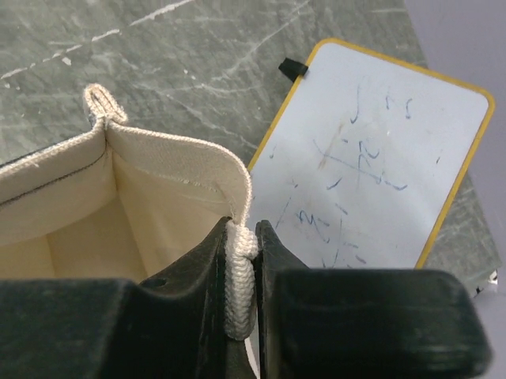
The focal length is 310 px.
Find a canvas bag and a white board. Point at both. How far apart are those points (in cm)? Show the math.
Canvas bag: pixel (113, 201), depth ~ 24.1 cm
White board: pixel (360, 163), depth ~ 34.3 cm
Gap across the image ~ 22.9 cm
Depth gap = 34.3 - 24.1 = 10.2 cm
Distance = sqrt(gap across the image**2 + depth gap**2) = sqrt(22.9**2 + 10.2**2) = 25.1 cm
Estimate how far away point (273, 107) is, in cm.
39.8
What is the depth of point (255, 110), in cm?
39.1
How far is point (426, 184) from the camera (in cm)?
32.5
